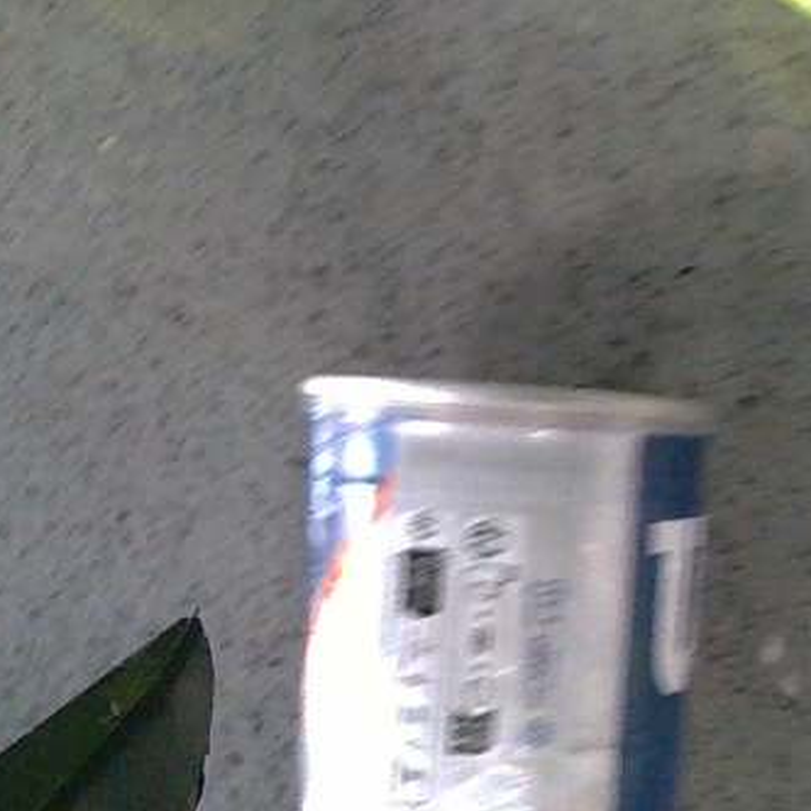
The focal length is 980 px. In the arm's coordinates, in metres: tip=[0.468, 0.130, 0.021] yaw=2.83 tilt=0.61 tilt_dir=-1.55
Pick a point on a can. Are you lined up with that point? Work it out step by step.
Can: pixel (509, 533)
Where the gripper would land if lowered vertically: (648, 590)
Offset right in the picture ≈ -0.021 m
Offset up in the picture ≈ 0.009 m
Picture right, in the arm's axes = (cos(yaw), sin(yaw)) = (cos(2.83), sin(2.83)) = (-0.952, 0.307)
Picture up, in the arm's axes = (-sin(yaw), cos(yaw)) = (-0.307, -0.952)
Move = offset right · picture right + offset up · picture up = -0.021 · (-0.952, 0.307) + 0.009 · (-0.307, -0.952) = (0.017, -0.015) m
Target = tip + move = (0.468, 0.130) + (0.017, -0.015) = (0.485, 0.115) m
Distance to move = √(0.017² + (-0.015)²) = 0.023 m
Lined up (within 0.02 m)? 0.023 ≥ 0.02, so no
